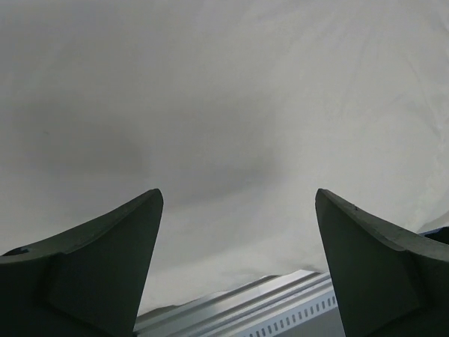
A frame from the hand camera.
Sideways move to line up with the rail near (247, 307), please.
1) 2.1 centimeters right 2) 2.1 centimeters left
1
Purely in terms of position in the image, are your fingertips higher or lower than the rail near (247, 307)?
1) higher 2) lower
1
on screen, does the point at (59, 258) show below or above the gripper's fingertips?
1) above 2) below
2
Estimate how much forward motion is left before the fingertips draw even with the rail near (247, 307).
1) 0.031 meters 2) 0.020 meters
1
